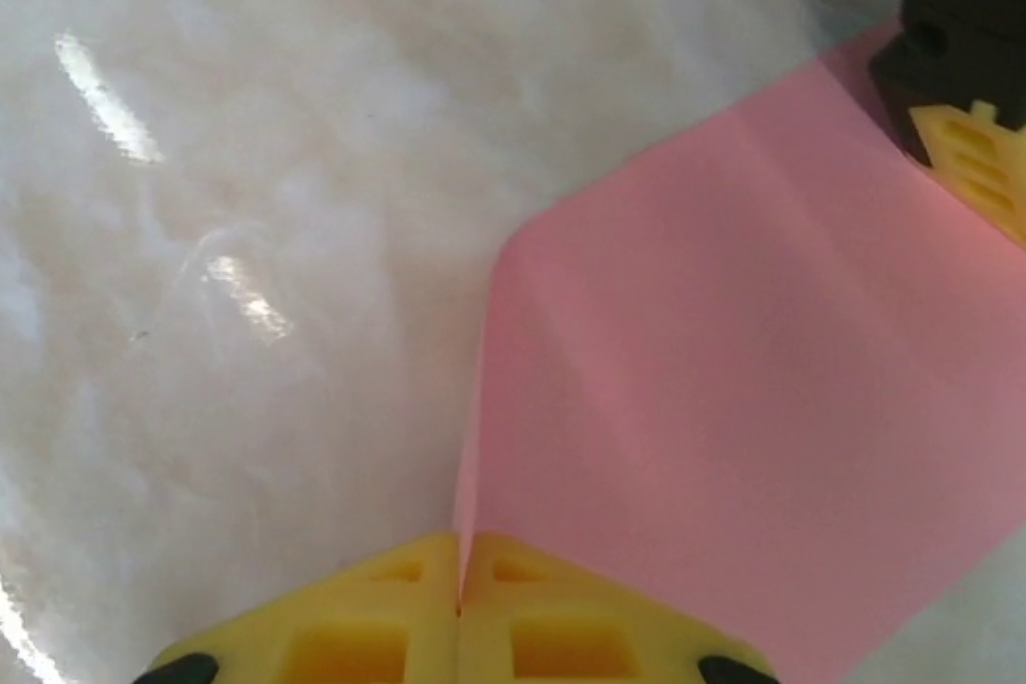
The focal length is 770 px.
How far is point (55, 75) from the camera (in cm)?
12.3
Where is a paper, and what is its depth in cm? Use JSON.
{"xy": [784, 389], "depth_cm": 14.0}
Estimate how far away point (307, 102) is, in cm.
13.1
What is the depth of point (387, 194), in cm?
13.1
